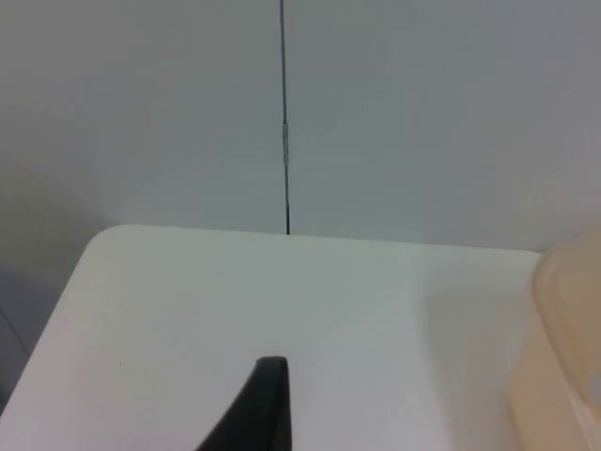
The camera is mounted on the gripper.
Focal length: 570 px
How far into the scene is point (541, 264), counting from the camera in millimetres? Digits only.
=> 435
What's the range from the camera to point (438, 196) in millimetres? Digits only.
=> 580
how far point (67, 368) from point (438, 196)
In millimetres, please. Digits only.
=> 384
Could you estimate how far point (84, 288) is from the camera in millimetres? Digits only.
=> 583
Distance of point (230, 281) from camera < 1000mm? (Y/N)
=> Y.
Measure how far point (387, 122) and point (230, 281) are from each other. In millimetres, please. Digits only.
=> 225
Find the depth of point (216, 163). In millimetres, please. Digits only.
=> 567
